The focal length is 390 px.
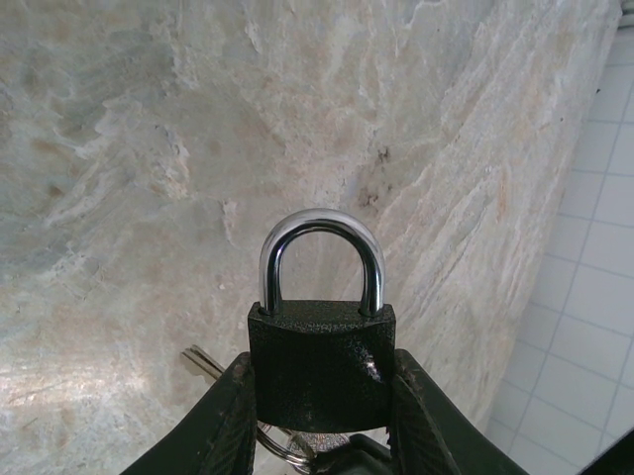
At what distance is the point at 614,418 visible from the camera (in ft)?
1.71

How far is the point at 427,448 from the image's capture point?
0.203ft

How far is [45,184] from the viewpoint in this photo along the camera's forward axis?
151 mm

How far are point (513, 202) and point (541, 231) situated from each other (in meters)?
0.11

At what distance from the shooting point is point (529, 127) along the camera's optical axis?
0.41m

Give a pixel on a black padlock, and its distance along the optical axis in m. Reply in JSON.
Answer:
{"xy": [322, 341], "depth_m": 0.085}

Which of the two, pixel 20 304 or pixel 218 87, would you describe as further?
pixel 218 87

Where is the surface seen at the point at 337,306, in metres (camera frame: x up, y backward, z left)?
(-0.016, -0.096, -0.005)

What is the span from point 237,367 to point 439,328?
34.2 centimetres

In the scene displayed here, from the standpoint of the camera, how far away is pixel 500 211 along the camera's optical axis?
0.41 m

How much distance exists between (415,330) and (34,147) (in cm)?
31.5

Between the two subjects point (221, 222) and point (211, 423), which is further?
point (221, 222)

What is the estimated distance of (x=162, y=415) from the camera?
21.0cm

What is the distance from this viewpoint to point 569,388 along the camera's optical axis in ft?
1.84

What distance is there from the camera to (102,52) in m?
0.15

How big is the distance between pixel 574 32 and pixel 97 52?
0.49 m

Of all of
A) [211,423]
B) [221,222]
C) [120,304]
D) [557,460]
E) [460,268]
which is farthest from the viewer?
[557,460]

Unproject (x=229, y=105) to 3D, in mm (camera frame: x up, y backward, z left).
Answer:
(67, -192, 43)
